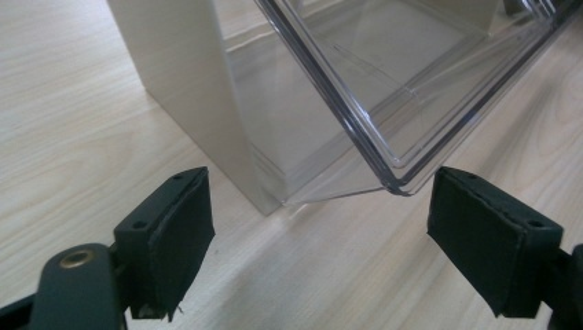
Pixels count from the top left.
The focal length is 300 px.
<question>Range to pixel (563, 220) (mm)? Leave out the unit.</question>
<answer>167</answer>
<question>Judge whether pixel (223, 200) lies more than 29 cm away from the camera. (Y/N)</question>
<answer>N</answer>
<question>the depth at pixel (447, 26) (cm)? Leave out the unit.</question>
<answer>27.0</answer>
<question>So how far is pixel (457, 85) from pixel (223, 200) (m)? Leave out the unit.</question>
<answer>0.190</answer>
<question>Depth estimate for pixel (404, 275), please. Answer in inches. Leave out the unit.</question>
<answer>5.6</answer>
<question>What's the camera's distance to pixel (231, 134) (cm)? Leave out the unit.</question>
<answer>12.7</answer>
